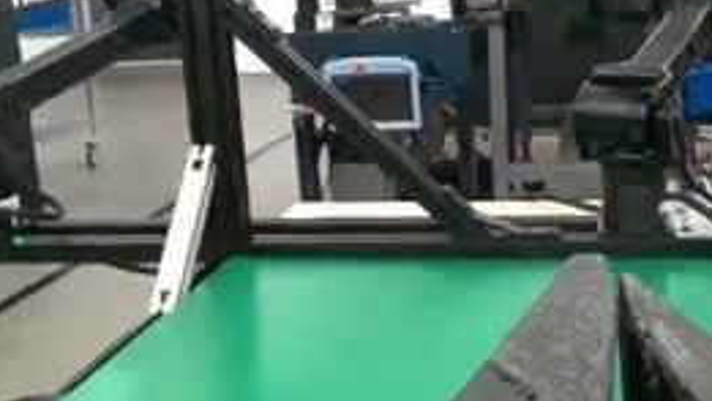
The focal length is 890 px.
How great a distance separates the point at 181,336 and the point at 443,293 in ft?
0.612

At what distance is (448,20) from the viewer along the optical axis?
8.633 feet

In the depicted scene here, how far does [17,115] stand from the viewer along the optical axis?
0.839m

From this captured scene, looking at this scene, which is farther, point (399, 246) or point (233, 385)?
point (399, 246)

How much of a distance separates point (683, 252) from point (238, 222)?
376 millimetres

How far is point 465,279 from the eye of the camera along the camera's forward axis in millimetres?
692

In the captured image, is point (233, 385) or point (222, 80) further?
point (222, 80)

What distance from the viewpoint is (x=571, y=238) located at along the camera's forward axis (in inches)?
28.40

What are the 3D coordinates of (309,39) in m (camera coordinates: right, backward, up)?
(-0.132, -2.710, 0.489)

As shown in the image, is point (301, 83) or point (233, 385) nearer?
point (233, 385)

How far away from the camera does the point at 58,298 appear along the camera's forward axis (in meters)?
3.199

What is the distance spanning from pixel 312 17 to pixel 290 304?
2195 millimetres

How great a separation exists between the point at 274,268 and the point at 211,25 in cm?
20.3

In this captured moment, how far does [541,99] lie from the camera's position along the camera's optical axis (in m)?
3.318

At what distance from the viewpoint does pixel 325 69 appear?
264.1 cm

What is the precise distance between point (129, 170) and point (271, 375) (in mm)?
4030

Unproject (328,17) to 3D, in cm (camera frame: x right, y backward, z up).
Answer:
(-7.8, -276.7, 56.9)

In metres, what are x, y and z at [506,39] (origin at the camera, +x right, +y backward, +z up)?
(0.461, -2.651, 0.493)

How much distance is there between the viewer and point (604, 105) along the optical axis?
0.692 m

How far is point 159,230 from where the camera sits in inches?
33.35

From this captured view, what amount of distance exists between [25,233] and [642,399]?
0.850 m
